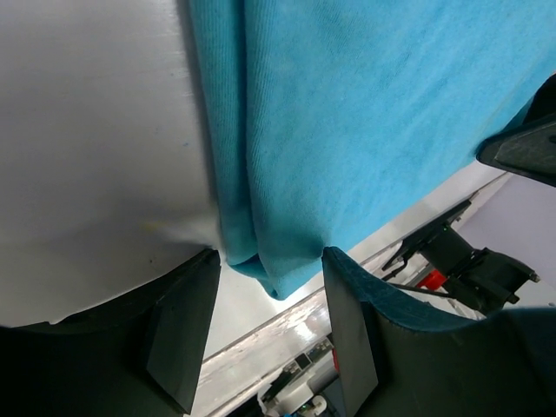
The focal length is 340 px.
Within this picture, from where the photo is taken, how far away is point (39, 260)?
9.1 centimetres

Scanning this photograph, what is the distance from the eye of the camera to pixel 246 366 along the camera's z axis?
0.476 meters

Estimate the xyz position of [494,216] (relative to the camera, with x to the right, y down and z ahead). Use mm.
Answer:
(479, 7, 754)

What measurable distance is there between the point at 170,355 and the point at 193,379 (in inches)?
1.08

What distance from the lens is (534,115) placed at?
199 mm

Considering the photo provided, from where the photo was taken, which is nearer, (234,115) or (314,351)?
(234,115)

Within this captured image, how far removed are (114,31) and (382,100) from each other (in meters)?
0.092

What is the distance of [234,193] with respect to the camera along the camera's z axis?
116mm

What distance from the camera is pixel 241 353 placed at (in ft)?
1.128

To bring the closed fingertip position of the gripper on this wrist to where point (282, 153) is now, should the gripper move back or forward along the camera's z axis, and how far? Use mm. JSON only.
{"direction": "back", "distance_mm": 41}

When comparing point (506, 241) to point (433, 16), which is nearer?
point (433, 16)

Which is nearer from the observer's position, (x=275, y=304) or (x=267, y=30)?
(x=267, y=30)

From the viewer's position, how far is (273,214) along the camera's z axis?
12.7cm

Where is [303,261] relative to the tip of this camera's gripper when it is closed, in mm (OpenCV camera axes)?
(17, 8, 17)

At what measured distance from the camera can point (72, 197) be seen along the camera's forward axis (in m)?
0.083

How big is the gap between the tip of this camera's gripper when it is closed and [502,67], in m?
0.135

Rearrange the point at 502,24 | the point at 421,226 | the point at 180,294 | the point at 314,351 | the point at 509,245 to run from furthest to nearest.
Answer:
the point at 314,351 > the point at 509,245 > the point at 421,226 > the point at 502,24 > the point at 180,294

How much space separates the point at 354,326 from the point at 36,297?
9.4 cm

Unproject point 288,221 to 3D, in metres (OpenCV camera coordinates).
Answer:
(0.003, 0.003, 0.137)

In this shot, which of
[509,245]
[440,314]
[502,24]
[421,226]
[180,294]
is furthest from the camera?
[509,245]

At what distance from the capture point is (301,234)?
149 mm

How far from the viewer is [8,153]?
0.214 ft

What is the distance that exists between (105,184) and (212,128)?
0.031 meters

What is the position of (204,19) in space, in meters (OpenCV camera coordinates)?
(-0.015, -0.039, 0.067)

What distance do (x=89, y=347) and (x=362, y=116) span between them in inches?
4.30

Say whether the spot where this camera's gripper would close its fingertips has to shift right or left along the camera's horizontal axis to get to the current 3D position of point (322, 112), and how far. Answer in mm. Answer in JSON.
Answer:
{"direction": "right", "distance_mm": 19}
